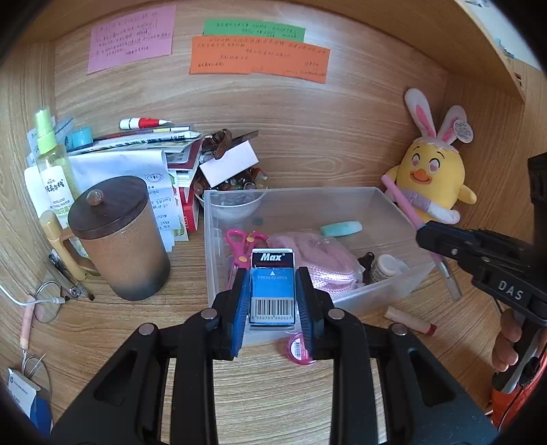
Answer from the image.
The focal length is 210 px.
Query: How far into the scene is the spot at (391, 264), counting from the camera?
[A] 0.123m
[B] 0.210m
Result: [B] 0.210m
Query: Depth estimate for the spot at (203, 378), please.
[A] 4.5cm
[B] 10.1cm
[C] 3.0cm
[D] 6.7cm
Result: [A] 4.5cm
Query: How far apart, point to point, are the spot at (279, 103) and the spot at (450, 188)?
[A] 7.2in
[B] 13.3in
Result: [B] 13.3in
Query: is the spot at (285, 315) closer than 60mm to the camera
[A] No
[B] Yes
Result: [A] No
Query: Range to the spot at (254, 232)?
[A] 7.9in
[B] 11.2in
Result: [B] 11.2in
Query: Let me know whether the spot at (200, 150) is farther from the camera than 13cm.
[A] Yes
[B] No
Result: [A] Yes
